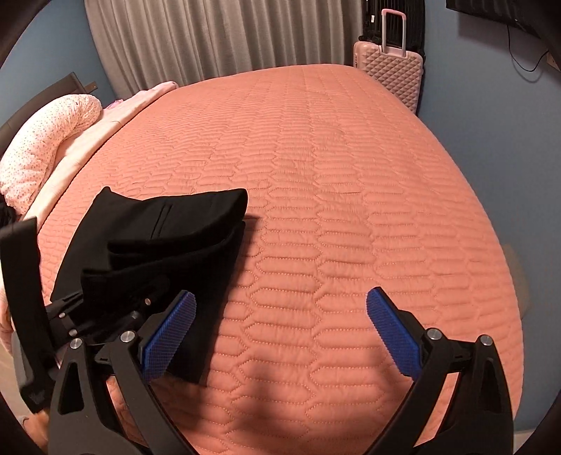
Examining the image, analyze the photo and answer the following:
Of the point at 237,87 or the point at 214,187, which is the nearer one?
the point at 214,187

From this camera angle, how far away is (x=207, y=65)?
126.3cm

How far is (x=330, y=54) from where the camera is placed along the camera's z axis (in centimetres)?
109.7

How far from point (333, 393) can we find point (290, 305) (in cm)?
10.4

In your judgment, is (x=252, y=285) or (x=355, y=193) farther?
(x=355, y=193)

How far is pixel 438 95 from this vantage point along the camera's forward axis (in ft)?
2.414

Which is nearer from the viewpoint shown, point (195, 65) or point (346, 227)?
point (346, 227)

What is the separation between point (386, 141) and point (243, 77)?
0.847 m

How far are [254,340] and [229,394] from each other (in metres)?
0.065

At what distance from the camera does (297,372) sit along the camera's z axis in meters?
0.169

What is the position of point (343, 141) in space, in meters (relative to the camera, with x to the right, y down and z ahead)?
(0.132, -0.170, 0.393)

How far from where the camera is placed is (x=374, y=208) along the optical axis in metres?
0.281

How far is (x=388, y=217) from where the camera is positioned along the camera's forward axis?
10.61 inches

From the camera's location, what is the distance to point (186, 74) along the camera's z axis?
1.320m

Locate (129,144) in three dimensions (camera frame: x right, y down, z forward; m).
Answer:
(-0.506, -0.287, 0.578)

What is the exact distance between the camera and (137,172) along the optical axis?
0.435 m

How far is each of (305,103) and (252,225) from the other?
1.490 ft
